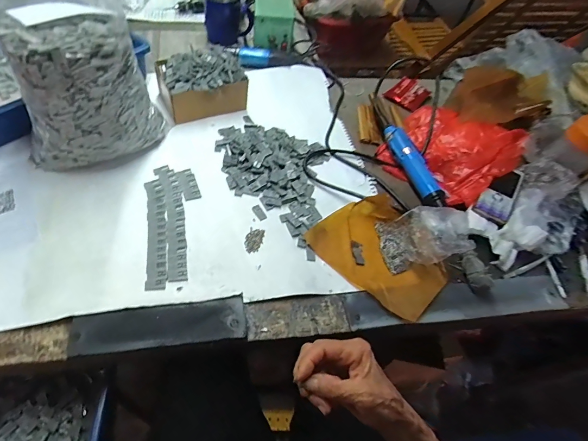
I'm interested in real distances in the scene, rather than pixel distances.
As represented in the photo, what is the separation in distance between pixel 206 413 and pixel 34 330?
0.881 ft

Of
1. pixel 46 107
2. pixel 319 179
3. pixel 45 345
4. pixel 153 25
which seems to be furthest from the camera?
pixel 153 25

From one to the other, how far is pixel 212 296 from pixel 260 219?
158mm

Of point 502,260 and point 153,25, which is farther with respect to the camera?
point 153,25

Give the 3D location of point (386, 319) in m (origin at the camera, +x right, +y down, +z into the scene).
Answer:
(0.124, 0.134, 0.489)

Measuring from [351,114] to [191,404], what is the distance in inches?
25.63

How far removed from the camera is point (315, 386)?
341 millimetres

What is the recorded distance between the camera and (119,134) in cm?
52.9

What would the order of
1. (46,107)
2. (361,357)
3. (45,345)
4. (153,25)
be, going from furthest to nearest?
(153,25), (46,107), (45,345), (361,357)

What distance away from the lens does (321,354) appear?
34.5 cm

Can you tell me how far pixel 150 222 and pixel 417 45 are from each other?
146.5cm

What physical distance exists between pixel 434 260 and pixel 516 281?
0.14 metres

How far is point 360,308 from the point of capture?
0.50m

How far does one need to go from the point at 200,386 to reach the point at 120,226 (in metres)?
0.28

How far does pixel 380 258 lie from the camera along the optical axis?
21.88 inches

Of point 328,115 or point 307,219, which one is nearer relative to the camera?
point 307,219

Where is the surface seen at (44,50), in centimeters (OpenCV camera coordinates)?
(-30.4, -20.8, 39.3)

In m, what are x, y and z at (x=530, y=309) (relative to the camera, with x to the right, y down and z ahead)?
(0.338, 0.129, 0.545)

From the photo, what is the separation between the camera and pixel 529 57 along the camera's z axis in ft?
2.73

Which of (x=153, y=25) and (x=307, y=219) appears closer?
(x=307, y=219)

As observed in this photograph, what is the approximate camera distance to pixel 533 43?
857mm

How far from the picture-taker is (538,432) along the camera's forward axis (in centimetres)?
103.1

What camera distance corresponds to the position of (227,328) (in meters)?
0.44
